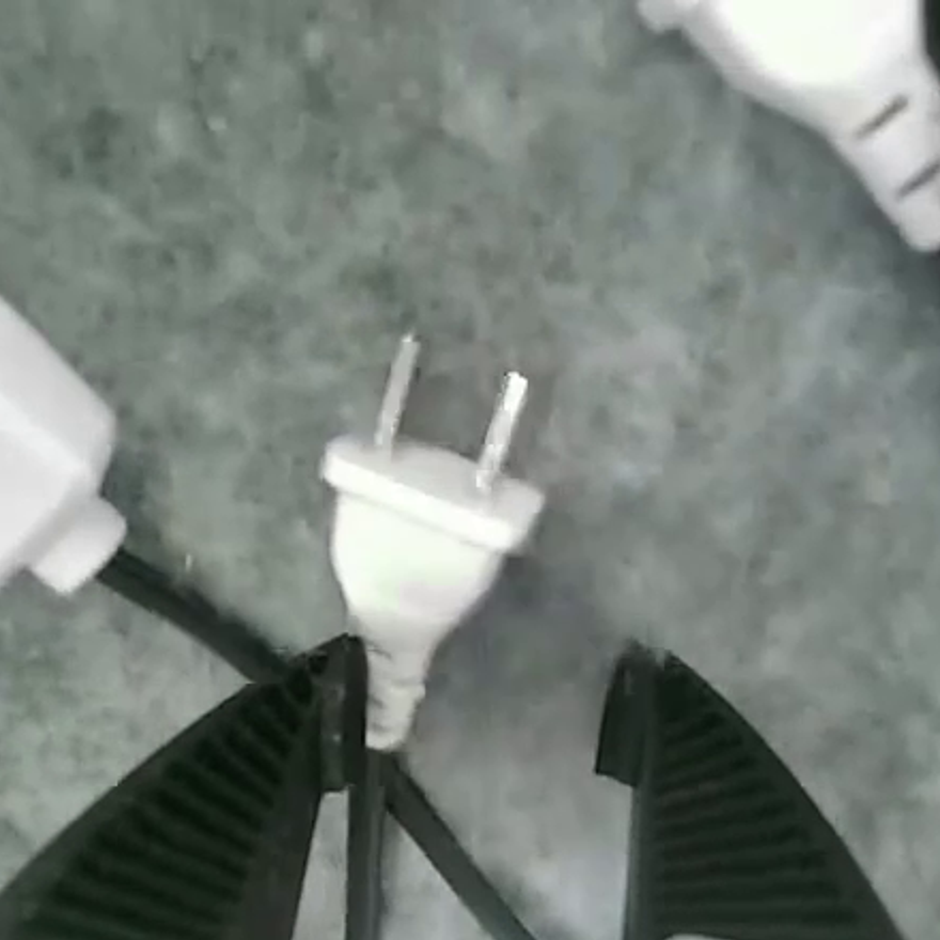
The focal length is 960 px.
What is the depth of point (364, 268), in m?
0.106
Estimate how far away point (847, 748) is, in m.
0.131
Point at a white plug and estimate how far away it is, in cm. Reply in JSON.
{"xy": [428, 518], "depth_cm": 10.4}
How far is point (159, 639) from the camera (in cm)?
12.4
